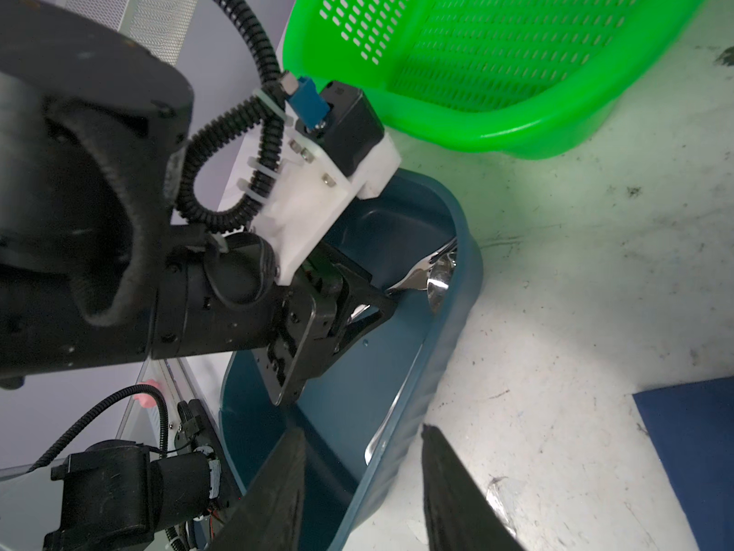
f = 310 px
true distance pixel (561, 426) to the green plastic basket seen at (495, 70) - 9.1 in
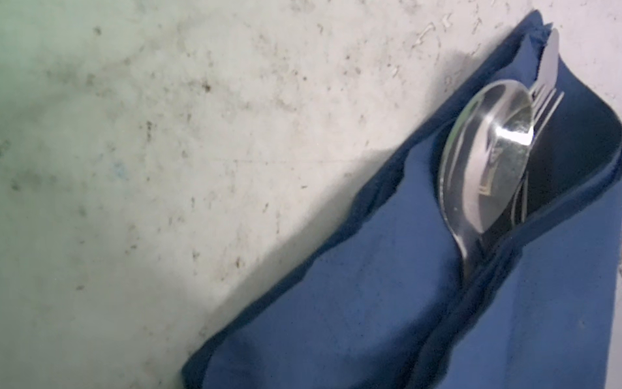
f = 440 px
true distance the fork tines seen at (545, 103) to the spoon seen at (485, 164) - 2.0 in
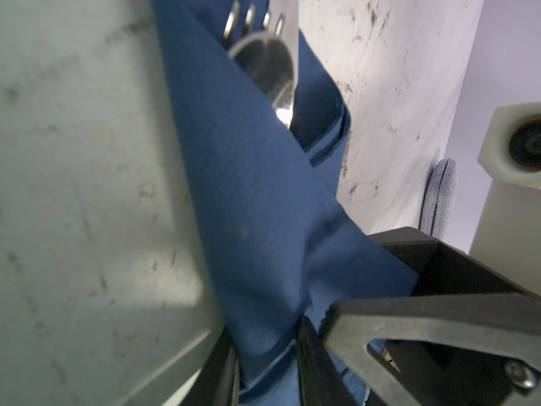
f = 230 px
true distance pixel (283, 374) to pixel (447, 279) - 3.8 in
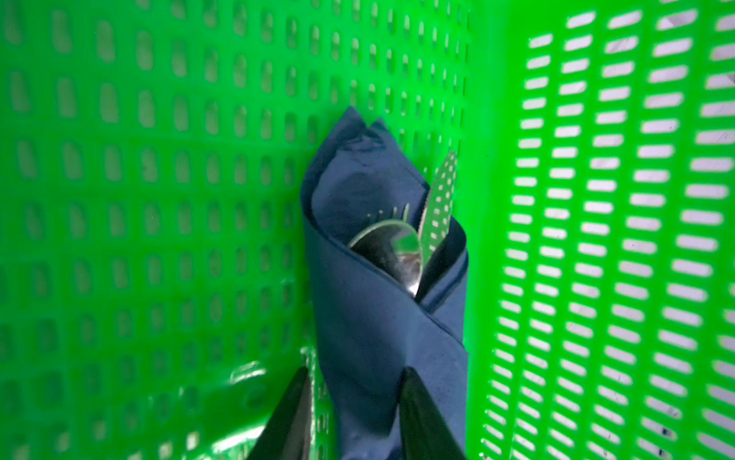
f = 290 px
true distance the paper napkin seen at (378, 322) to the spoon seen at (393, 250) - 0.8 in
